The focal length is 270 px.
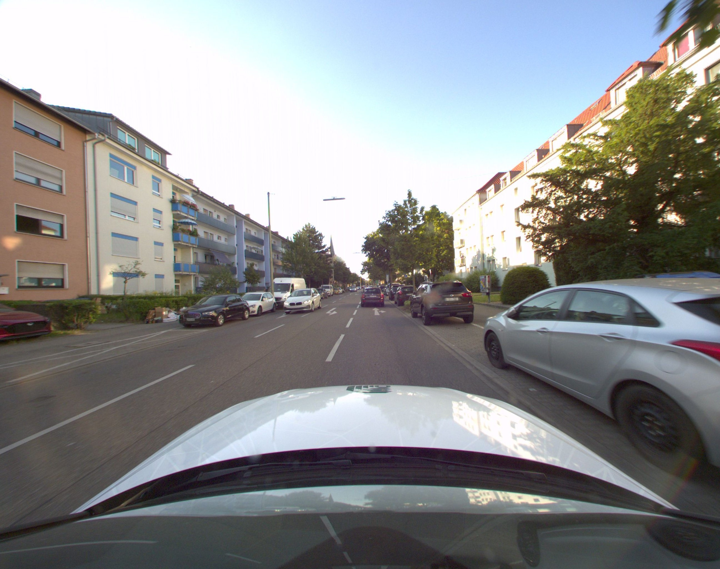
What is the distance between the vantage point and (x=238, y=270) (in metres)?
39.8

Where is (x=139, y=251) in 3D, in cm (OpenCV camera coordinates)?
(-1827, -254, 2177)

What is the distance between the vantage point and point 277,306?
19.8m

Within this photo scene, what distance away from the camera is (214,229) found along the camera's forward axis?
34.0 meters

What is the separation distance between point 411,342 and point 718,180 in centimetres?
903

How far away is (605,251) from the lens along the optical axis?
851 centimetres

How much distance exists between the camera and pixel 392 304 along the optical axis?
2215 cm

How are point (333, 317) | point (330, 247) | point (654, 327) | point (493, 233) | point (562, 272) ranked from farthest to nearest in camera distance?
point (330, 247) > point (493, 233) > point (562, 272) > point (333, 317) > point (654, 327)

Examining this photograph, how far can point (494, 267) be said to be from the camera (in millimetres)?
31016

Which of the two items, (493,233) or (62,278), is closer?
(62,278)

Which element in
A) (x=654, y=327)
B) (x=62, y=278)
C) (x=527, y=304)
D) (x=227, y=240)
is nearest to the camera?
(x=654, y=327)

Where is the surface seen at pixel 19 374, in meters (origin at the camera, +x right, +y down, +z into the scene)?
(-6.94, 1.81, 5.40)

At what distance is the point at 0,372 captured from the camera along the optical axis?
18.0 feet

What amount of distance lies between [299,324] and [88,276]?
1704 centimetres

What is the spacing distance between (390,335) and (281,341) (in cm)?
317

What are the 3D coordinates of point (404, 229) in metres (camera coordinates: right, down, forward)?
(2.34, -3.12, 15.96)

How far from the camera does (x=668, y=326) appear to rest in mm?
2147

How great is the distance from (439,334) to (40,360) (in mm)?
10091

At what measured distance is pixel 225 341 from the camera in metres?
8.09

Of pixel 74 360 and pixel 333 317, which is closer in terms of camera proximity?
pixel 74 360

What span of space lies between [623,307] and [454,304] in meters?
6.97

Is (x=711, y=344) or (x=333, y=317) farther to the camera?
(x=333, y=317)

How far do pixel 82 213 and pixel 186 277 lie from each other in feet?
37.1
